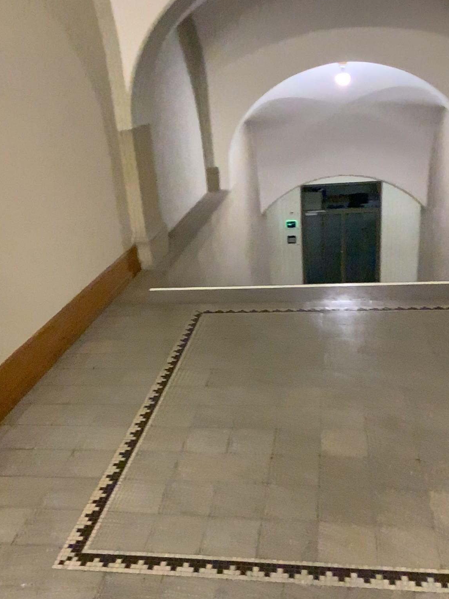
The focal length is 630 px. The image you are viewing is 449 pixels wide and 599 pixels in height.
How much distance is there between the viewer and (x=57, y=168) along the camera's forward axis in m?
3.92

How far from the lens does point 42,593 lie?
2.02m

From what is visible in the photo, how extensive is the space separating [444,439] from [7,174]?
2.52 m

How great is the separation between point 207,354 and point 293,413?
2.76 ft

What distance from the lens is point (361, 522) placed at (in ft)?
7.28

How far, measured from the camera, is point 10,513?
2.42m

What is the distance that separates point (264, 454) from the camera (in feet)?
8.76

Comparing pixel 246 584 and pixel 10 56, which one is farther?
pixel 10 56

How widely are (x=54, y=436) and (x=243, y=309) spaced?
1.75 m

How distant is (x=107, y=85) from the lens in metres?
4.76

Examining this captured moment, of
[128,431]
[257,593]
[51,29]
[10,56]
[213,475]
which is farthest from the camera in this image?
[51,29]

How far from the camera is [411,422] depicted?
280 centimetres

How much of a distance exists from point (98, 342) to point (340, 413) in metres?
1.70

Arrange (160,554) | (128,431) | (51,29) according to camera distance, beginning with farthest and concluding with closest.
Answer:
(51,29)
(128,431)
(160,554)

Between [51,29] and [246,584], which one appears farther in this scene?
[51,29]

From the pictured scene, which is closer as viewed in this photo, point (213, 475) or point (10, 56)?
point (213, 475)

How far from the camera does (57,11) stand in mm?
3955

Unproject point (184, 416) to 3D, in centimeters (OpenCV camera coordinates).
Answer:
(-20, 57, 303)

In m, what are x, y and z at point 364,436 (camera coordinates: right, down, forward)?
(0.61, 0.60, 2.72)

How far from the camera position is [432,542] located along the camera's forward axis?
2097 mm

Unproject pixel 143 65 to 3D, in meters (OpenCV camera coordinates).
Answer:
(-0.63, -1.82, 4.90)

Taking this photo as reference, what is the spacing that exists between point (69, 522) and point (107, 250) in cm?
272

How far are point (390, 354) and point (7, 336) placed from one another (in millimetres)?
2070
